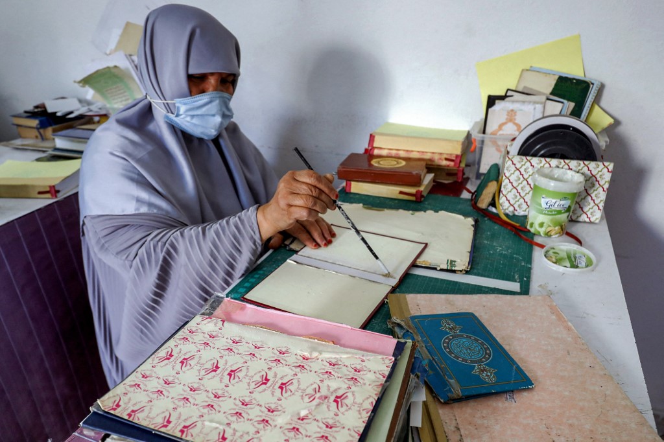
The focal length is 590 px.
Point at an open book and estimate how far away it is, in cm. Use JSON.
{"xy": [338, 277], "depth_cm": 85.4}
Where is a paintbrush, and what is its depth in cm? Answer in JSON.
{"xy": [349, 220], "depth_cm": 93.2}
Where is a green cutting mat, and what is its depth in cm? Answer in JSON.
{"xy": [485, 256], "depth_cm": 93.9}
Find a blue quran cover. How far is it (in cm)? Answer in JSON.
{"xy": [465, 358], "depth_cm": 69.2}
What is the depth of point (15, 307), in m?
1.169
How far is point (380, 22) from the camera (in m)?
1.276
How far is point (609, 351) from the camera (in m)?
0.732
